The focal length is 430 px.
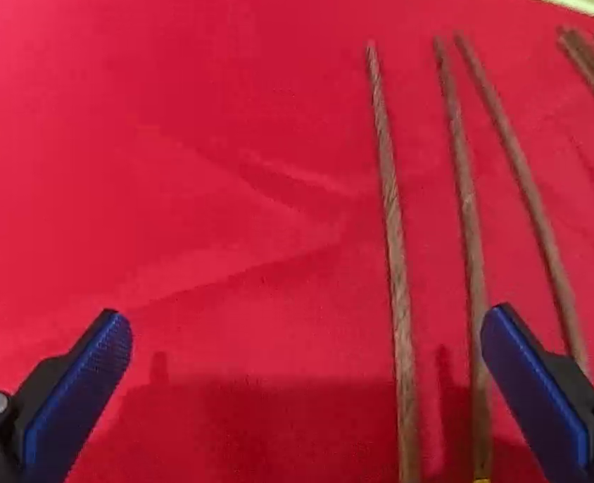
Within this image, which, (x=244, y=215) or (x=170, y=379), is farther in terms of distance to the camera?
(x=244, y=215)

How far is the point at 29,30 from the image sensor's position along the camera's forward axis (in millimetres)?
269

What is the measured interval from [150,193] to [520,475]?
0.646ft

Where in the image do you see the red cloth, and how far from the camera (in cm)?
[165,141], 20.7 cm

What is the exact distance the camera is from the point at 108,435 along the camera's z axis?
0.144 m

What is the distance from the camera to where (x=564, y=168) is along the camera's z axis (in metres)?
0.189

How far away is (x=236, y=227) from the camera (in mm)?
183

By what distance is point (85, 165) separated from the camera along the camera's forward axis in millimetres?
203

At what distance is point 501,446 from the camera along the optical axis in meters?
0.136

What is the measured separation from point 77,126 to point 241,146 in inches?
3.93

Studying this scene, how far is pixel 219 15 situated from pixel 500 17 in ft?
0.636

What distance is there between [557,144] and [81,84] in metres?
0.279

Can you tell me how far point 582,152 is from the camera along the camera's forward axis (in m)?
0.193

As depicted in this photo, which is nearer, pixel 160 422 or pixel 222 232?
pixel 160 422

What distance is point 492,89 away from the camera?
20.9cm

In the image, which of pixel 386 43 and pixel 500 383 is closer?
pixel 500 383

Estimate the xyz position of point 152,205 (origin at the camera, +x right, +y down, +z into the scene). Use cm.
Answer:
(-6.6, -1.6, 19.0)

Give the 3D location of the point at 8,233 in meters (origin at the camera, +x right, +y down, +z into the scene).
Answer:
(-0.147, 0.000, 0.186)
